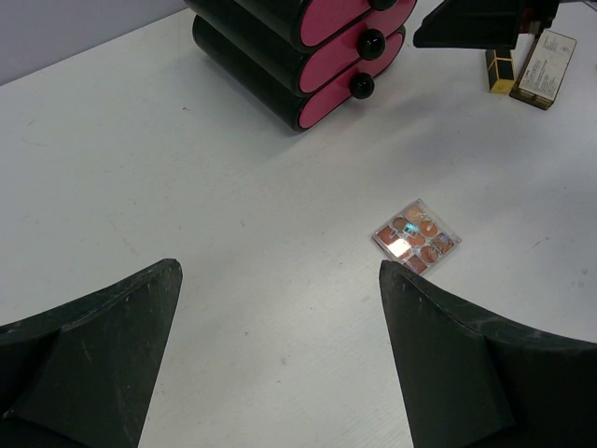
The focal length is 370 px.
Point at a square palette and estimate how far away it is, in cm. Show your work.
Position in the image: (415, 238)
Opposite edges: (394, 216), (440, 263)
Span in pixels = √((440 − 394)² + (263 − 216)²) = 66 px
Physical span ≈ 6.9 cm
Distance from the camera = focal length × physical span ÷ span in pixels = 370 × 6.9 ÷ 66 = 38.7 cm
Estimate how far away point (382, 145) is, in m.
0.445
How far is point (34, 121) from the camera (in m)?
0.459
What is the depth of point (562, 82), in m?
0.482
